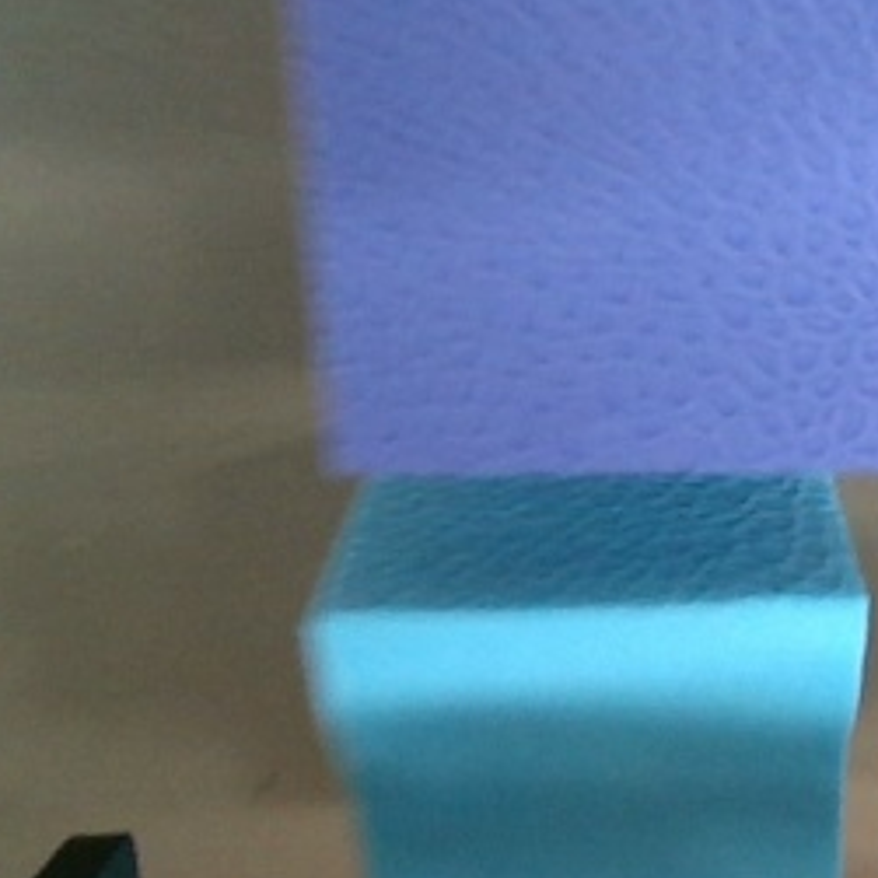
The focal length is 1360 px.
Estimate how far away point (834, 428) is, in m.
0.131
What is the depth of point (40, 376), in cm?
19.8
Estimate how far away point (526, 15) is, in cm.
11.7
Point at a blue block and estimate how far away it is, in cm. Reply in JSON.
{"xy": [589, 687], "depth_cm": 14.2}
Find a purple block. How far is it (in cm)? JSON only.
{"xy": [634, 92], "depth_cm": 12.0}
